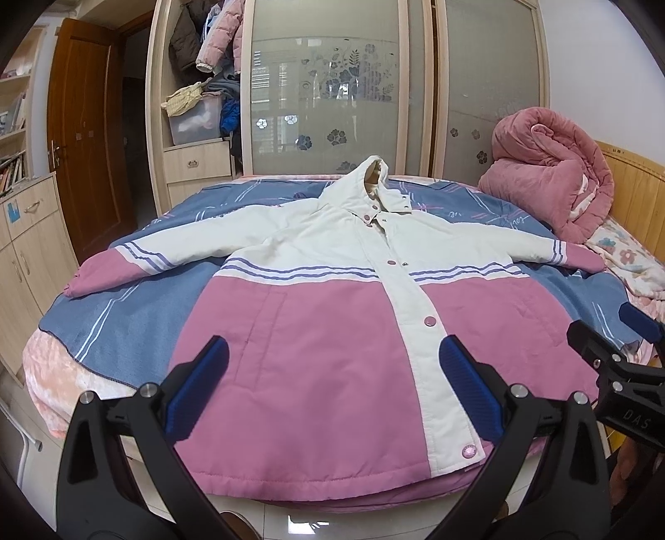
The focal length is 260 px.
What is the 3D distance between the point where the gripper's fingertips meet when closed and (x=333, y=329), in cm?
13.8

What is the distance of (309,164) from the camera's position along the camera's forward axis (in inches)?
46.74

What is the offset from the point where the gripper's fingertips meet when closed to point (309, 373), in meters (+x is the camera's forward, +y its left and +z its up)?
(0.089, 0.022, -0.065)

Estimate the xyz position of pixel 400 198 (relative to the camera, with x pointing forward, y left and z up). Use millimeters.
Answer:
(628, -171, 167)

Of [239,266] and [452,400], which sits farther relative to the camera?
[239,266]

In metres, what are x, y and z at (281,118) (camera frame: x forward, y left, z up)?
(1.059, 0.249, 0.693)

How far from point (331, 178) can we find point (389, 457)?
3.505 feet

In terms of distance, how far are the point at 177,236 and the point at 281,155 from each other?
88.8 centimetres

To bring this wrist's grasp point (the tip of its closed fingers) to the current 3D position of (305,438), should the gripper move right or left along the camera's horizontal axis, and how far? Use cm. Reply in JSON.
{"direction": "left", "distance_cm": 2.3}

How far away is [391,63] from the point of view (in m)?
0.932

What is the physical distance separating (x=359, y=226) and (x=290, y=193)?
31.8cm

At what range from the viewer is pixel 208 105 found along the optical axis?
3.395 feet

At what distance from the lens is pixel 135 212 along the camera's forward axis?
6.892ft

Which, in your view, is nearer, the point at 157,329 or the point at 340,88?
the point at 157,329

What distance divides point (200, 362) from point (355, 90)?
127.1cm

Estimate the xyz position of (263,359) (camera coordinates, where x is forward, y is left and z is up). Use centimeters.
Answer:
(22.6, 6.7, -9.1)

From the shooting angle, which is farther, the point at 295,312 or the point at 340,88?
the point at 340,88

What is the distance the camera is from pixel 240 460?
0.492ft

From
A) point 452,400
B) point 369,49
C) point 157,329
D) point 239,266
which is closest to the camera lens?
point 452,400

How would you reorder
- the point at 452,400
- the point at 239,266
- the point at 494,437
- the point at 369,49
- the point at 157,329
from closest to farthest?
the point at 494,437
the point at 452,400
the point at 157,329
the point at 239,266
the point at 369,49

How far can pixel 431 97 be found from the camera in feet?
3.404

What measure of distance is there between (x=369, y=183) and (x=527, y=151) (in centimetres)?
71.8

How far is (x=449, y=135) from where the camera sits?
1116mm

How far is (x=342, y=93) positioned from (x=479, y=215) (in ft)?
2.722

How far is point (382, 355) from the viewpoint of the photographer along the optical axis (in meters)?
0.246

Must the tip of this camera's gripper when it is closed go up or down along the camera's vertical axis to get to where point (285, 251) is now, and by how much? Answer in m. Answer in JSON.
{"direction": "up", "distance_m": 0.056}

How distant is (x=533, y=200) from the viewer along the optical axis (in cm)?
70.0
